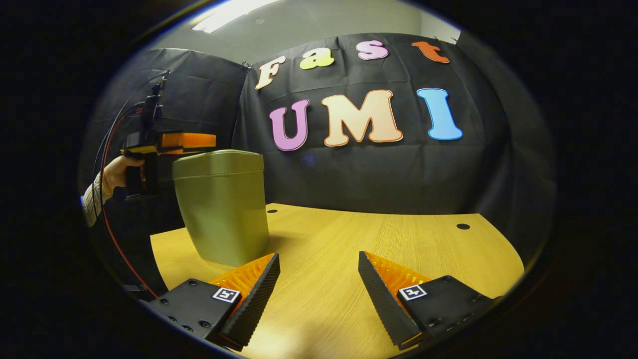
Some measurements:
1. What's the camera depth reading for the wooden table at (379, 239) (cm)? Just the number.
44.7
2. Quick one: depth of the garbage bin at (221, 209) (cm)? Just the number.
27.0
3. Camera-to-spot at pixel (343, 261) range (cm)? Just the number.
35.1
